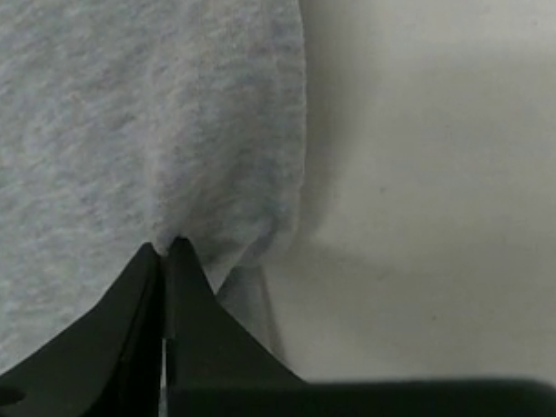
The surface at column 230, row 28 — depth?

approx. 13.5 centimeters

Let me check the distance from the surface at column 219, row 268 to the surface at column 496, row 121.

approx. 6.1 centimeters

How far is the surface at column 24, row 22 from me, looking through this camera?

approx. 14.9 centimeters

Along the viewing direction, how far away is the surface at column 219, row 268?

approx. 14.6 centimeters

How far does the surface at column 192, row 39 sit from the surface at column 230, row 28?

approx. 0.9 centimeters

